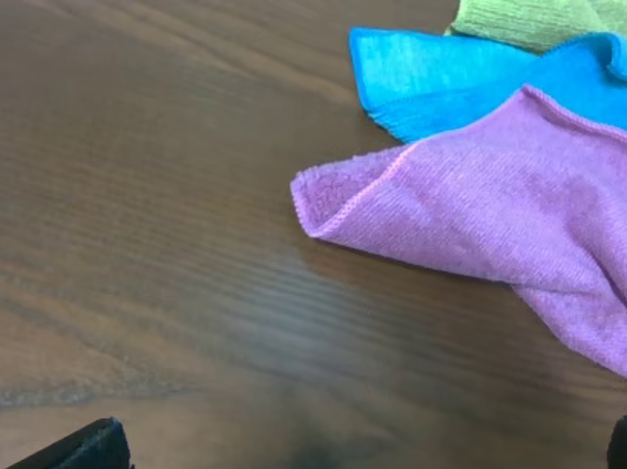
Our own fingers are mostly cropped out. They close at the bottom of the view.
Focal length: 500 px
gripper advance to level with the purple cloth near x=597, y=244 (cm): 15
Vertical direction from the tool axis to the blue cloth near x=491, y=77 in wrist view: up
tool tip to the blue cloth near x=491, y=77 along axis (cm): 28
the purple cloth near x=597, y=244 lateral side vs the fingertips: right
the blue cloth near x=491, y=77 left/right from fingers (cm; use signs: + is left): -8
